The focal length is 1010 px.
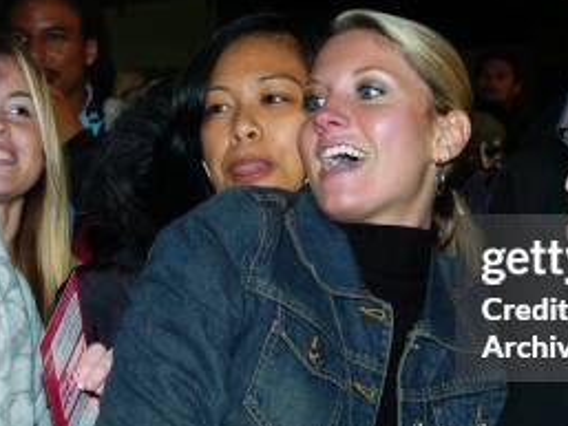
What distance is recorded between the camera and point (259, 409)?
2082 millimetres

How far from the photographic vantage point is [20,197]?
10.6ft

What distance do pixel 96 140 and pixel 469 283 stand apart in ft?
8.21

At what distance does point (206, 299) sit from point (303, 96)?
975 mm

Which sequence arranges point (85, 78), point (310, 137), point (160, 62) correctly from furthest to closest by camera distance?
point (160, 62)
point (85, 78)
point (310, 137)

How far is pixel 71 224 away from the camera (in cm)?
351

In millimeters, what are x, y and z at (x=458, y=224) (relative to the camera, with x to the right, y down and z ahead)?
(475, 30, 2738)

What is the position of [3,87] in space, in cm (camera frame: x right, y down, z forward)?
(-86, -39, 312)

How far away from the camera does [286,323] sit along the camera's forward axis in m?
2.15

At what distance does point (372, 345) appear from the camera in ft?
7.37

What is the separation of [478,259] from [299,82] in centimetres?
95

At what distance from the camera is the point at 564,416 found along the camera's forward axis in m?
1.98

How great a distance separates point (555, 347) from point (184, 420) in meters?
0.75

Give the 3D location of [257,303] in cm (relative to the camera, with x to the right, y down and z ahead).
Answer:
(-6, 19, 216)

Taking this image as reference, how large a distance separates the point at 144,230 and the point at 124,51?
1262cm

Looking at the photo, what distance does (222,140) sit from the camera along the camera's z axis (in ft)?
10.4

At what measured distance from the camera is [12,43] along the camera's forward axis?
312 centimetres

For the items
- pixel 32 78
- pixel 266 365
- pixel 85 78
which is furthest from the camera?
pixel 85 78

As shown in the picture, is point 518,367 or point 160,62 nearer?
point 518,367

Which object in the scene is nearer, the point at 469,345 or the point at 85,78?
the point at 469,345

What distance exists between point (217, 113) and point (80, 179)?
3.32ft

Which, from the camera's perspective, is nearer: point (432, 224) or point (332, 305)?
point (332, 305)

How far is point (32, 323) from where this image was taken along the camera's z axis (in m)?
2.77
